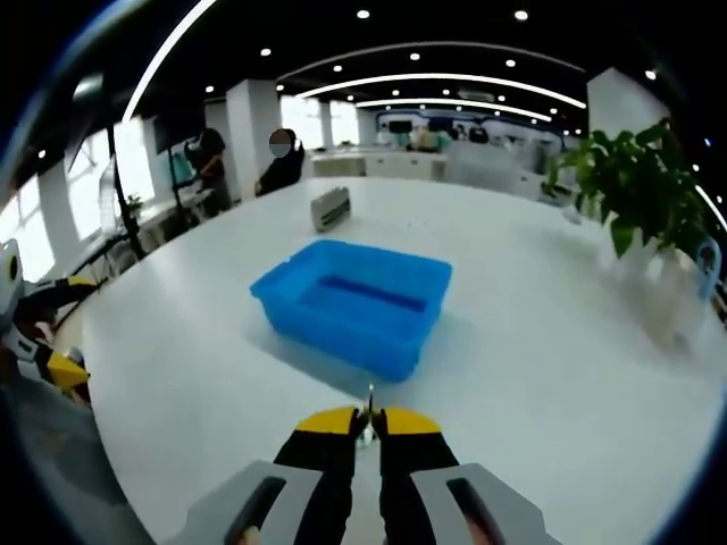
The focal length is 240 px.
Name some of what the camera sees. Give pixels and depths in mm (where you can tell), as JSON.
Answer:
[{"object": "container", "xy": [341, 323], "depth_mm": 176}, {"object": "tweezers", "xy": [369, 401]}]

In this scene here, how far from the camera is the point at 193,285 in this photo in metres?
0.330

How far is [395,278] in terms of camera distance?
0.885ft

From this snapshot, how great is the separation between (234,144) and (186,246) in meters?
3.895

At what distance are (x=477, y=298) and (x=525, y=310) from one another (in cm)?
6.4

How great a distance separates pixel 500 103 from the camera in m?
3.416

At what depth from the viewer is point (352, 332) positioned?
0.175 metres

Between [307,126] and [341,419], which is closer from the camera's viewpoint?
[341,419]

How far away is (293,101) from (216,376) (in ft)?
18.915

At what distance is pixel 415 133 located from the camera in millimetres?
4349

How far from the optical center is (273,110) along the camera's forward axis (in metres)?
2.998

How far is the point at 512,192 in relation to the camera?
46.31 inches

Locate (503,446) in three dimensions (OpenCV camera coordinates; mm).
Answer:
(100, 116, 127)

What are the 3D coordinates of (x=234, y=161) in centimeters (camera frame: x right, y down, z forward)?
(-230.2, -220.6, 329.0)

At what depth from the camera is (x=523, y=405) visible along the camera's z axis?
15.2 centimetres

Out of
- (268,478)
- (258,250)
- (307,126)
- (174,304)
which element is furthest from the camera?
(307,126)

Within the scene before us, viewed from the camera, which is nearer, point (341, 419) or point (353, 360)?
point (341, 419)

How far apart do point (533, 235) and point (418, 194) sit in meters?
0.370
